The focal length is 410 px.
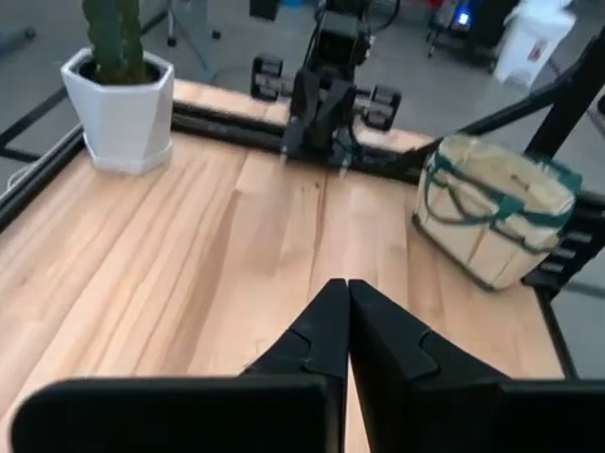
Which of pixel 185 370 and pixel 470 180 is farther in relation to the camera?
pixel 470 180

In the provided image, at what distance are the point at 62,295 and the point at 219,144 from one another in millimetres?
367

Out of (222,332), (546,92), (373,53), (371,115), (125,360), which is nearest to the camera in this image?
(125,360)

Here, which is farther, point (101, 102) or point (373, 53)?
point (373, 53)

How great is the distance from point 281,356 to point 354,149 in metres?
0.70

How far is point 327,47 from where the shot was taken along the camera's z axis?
0.48 metres

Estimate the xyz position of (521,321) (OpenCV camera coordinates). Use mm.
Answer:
(302, 131, 552)

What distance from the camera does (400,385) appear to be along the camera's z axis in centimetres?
6.0

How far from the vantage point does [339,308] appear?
0.278ft

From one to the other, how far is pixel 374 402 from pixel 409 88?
3390 millimetres

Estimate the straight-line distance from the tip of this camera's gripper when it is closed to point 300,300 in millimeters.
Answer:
413

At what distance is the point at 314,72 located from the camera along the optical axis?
0.48 meters

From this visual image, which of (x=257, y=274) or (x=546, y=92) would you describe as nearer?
(x=257, y=274)

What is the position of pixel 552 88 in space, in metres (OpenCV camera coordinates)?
(0.372, -0.205, 0.594)

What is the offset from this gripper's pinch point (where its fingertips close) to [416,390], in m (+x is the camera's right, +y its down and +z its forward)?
(0.003, 0.003, -0.054)

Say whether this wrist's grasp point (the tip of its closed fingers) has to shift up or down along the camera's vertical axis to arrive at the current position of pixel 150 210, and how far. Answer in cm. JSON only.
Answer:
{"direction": "up", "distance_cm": 4.2}

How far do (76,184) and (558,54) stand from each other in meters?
4.80

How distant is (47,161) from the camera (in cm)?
59.8

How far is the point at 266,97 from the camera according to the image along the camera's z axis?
52.1 centimetres

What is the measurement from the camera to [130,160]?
61.6cm

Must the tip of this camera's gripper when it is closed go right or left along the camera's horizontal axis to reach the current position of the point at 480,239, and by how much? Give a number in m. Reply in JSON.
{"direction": "right", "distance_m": 0.228}

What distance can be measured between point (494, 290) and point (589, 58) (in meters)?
0.35

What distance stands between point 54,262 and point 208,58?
2.33 meters

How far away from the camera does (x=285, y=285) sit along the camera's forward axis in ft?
1.73

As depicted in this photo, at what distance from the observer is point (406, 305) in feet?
1.76

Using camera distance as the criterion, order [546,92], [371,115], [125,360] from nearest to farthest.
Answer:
[125,360] < [371,115] < [546,92]

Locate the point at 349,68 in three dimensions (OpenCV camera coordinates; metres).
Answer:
(0.058, -0.192, 0.495)
